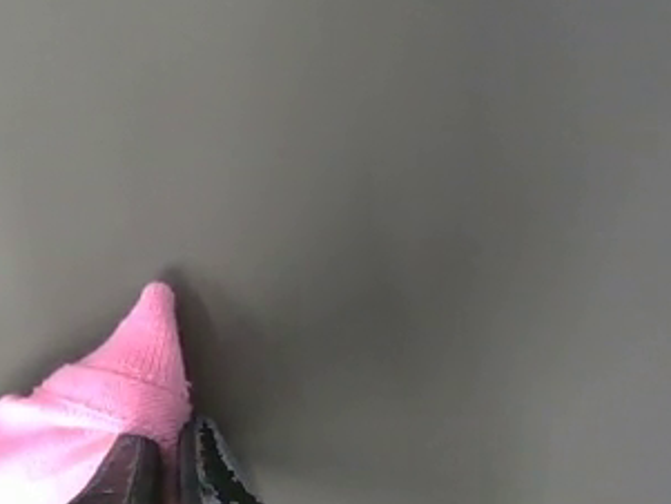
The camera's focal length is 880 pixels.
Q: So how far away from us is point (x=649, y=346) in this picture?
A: about 12 cm
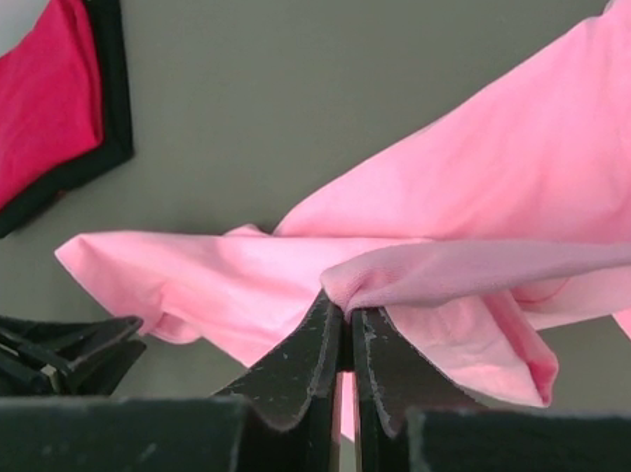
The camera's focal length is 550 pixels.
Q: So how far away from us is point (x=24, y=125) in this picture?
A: about 69 cm
